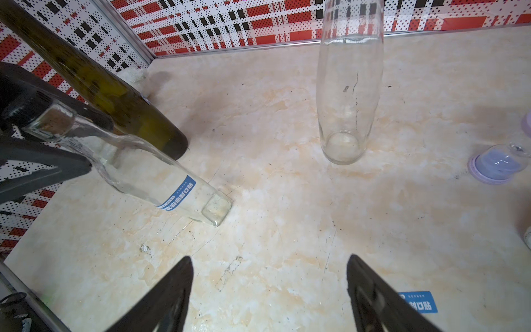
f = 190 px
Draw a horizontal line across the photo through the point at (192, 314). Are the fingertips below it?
no
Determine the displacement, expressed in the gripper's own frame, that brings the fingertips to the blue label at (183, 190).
left 112 mm / down 52 mm / forward 141 mm
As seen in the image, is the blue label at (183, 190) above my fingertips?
yes
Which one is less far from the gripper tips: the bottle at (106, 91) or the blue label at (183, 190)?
the blue label
